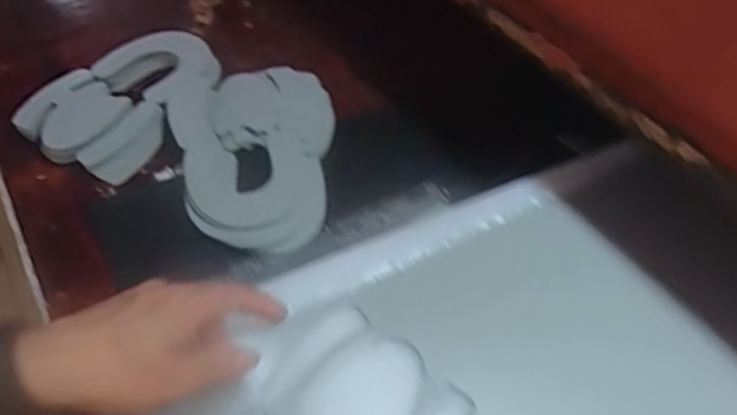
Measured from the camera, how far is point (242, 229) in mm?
512

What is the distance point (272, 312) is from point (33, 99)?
339mm

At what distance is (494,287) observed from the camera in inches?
18.14

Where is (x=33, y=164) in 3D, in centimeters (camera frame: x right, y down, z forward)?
(-28.2, -3.7, 57.7)

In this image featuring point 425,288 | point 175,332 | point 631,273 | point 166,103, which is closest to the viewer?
point 175,332

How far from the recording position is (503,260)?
475 millimetres

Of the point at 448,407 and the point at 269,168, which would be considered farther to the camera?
the point at 269,168

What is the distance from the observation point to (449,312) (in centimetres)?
44.0

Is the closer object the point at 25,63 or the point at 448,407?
the point at 448,407

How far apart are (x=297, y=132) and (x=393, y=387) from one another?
0.25 meters

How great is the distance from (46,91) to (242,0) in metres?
0.24

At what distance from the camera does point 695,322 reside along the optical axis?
531 millimetres

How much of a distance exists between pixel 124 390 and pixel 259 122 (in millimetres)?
303

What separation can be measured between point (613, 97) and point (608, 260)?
0.12 m

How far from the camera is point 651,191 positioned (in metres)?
0.53

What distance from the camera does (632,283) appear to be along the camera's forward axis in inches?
20.38

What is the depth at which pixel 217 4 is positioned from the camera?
29.32 inches

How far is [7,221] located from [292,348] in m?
0.24

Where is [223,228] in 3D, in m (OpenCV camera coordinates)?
(-0.106, 0.015, 0.510)

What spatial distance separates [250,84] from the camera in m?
0.64

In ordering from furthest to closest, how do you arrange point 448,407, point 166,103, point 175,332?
1. point 166,103
2. point 448,407
3. point 175,332

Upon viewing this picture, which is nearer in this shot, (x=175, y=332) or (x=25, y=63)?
(x=175, y=332)

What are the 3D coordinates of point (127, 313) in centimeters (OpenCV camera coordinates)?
(-11.9, 5.2, 34.0)
